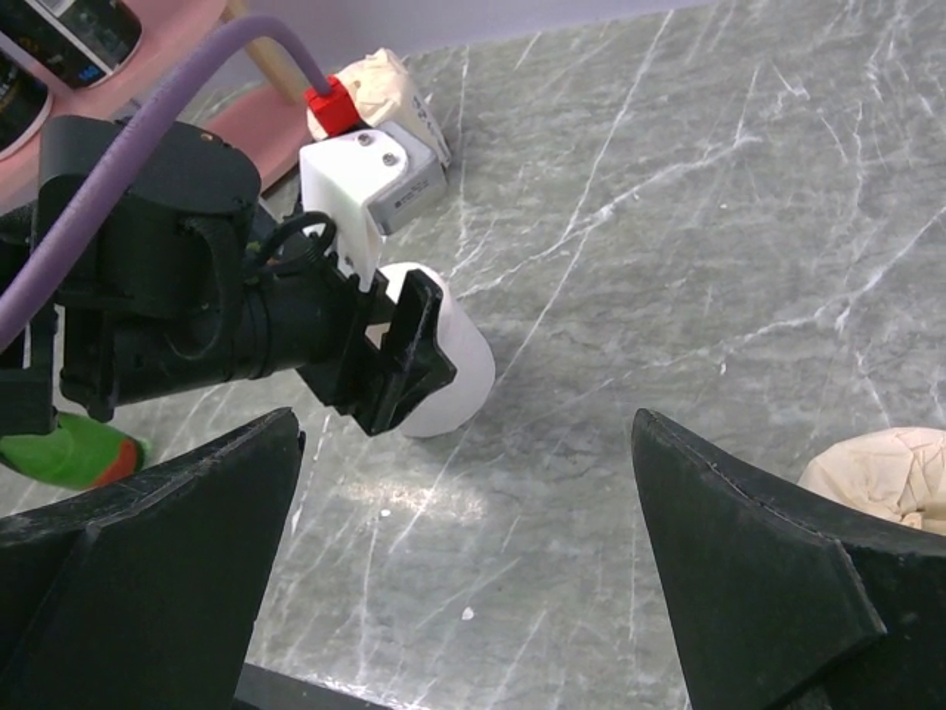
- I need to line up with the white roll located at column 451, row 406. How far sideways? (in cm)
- 2.2cm to the left
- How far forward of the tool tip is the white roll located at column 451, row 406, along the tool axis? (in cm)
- approx. 18.5cm
